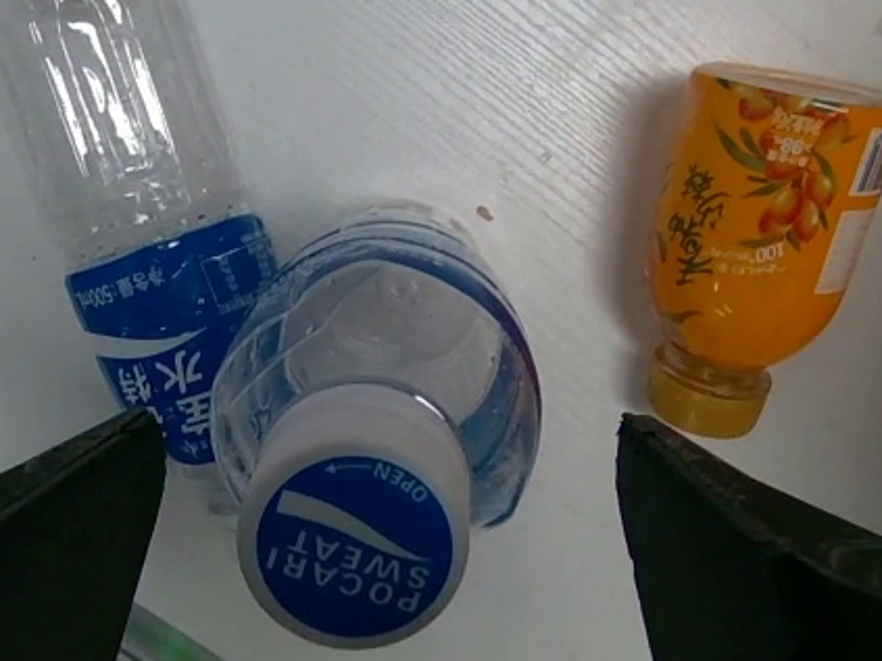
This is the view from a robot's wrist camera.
**If objects are stored in an array ordered by image column, with index 0 at the left, which gets index 0: the blue tag at (x=355, y=539) or the orange bottle at (x=780, y=163)?**
the blue tag

**To touch the blue tag at (x=355, y=539), would the camera have to travel farther than the orange bottle at (x=780, y=163) is from it?**
no

**If the blue tag at (x=355, y=539) started tipping sideways toward the orange bottle at (x=780, y=163), which side of the blue tag at (x=355, y=539), right or left as the camera sees it, would need a brace?**
right

**If each object's y is its pixel distance from the top edge of the image, which is nearer zero, the blue tag at (x=355, y=539) or the orange bottle at (x=780, y=163)?**
the orange bottle

